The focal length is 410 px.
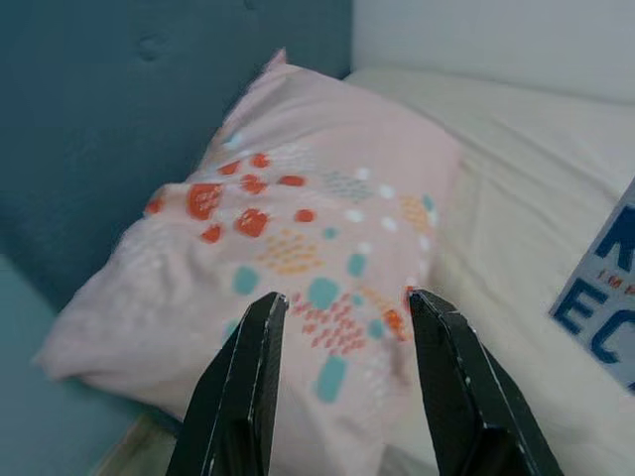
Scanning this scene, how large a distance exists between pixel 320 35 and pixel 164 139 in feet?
1.538

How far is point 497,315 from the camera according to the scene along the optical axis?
0.480 meters

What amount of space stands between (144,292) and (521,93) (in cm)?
82.3

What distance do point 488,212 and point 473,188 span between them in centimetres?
5.8

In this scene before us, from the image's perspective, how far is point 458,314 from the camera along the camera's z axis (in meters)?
0.092

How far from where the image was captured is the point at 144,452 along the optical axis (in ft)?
2.697

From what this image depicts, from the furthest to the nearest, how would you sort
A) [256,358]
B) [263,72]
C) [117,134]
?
[263,72], [117,134], [256,358]

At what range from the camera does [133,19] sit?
0.420 metres

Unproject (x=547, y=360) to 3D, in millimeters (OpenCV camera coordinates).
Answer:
(241, 130, 429)

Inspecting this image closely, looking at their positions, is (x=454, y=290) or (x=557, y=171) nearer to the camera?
(x=454, y=290)

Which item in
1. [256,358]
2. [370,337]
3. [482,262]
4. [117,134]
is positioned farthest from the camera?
[482,262]

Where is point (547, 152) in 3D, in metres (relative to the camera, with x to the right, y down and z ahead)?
(0.396, -0.150, 0.707)

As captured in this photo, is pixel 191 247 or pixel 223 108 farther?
pixel 223 108

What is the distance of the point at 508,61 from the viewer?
849mm

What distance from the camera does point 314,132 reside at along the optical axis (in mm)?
533

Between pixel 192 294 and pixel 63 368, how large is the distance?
0.475 feet

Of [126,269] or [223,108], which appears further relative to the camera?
[223,108]

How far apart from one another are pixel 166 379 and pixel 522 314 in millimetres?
393

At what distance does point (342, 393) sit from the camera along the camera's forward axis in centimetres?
33.6

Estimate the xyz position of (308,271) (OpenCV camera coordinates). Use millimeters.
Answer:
(-11, 30, 368)

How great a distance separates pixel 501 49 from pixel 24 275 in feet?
3.017

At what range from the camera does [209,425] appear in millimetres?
67

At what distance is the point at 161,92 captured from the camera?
1.581ft
